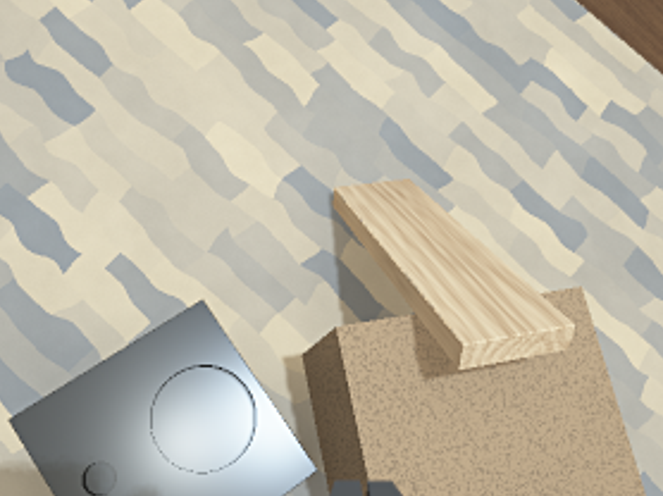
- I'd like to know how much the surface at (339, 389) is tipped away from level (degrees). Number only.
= 89
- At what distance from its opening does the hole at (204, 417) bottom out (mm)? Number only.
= 7
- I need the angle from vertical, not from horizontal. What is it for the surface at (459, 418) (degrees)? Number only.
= 90
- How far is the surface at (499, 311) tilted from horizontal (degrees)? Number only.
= 44
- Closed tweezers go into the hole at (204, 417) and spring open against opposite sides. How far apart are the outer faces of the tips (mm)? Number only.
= 51
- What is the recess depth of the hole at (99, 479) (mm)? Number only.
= 9
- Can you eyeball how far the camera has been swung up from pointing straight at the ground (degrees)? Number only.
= 23
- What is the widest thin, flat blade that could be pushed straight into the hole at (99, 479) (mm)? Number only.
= 15
